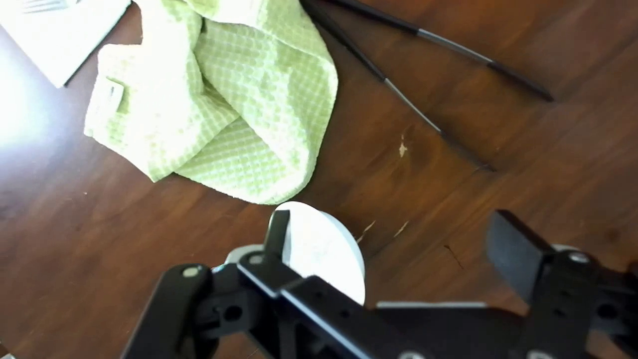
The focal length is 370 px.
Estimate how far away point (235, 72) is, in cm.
38.2
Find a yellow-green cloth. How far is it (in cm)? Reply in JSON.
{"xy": [259, 124], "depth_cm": 39.1}
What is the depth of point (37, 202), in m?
0.494
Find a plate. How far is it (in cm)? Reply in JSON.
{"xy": [323, 249], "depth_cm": 36.4}
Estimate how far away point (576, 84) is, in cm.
36.0
